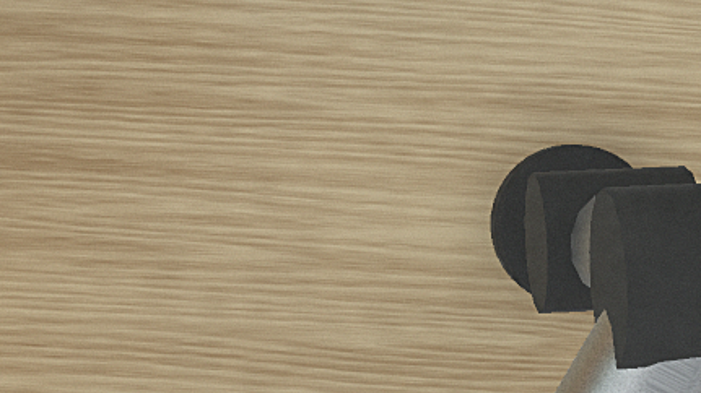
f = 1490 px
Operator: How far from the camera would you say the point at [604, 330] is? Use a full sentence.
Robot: Seen from the camera, the point at [604, 330] lies at a depth of 0.798 m.
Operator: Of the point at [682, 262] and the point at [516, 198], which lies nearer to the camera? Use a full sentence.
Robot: Of the point at [682, 262] and the point at [516, 198], the lower depth value goes to the point at [682, 262].
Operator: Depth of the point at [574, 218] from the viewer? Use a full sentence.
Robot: The camera is separated from the point at [574, 218] by 0.994 m.
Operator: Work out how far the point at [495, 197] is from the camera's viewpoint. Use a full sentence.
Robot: The picture puts the point at [495, 197] at a depth of 1.196 m.
